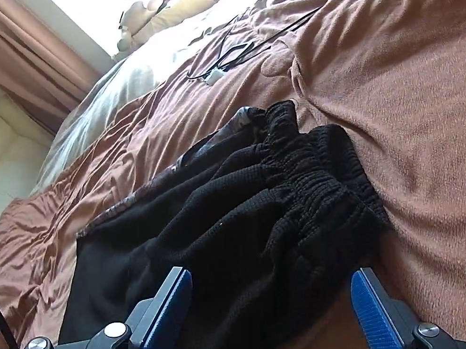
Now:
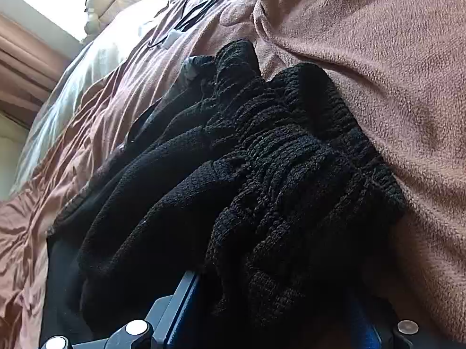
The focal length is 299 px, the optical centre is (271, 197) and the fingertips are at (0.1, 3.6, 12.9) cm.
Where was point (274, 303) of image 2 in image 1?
[310, 275]
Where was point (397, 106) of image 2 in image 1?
[392, 161]
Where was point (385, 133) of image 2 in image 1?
[382, 179]
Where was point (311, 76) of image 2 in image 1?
[336, 136]
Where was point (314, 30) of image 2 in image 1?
[339, 93]
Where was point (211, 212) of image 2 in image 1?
[269, 221]
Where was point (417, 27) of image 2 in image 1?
[415, 98]
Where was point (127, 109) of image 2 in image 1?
[173, 135]
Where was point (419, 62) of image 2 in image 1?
[412, 128]
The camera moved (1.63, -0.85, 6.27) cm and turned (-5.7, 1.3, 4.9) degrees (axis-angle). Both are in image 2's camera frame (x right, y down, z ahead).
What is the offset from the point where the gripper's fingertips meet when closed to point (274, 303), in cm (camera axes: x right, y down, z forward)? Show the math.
In image 1: (310, 275)
Lens distortion: small
Corrected for the turn = (310, 275) rotated by (5.7, -1.3, -4.9) degrees = (308, 241)
Shift in y = 241 - 303 = -62 px
Pixels from centre = 241 - 197 = 44 px
Depth = (focal length × move down - pixels from centre × move ahead) / shift = (299 × (-0.85) - 44 × 6.27) / (-62) = (-254.15 - 275.88) / (-62) = -530.03 / (-62) = 8.5 cm
Right of the camera ≈ 0.1 cm
Down from the camera ≈ 3.2 cm
Offset = (right, down, depth) - fingertips = (0.1, 3.2, 8.5) - (0.1, 3.6, 12.9) = (0.0, -0.4, -4.4) cm
If I closed now, would that point be between the fingertips? maybe
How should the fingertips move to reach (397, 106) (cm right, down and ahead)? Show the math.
In image 1: (392, 161)
Lens distortion: too large to triangulate
Estimated depth ≈ 12.3 cm
Right of the camera ≈ 5.8 cm
Down from the camera ≈ -4.1 cm
Offset = (right, down, depth) - fingertips = (5.8, -4.1, 12.3) - (0.1, 3.6, 12.9) = (5.7, -7.7, -0.6) cm
If I closed now, would that point be between the fingertips? no
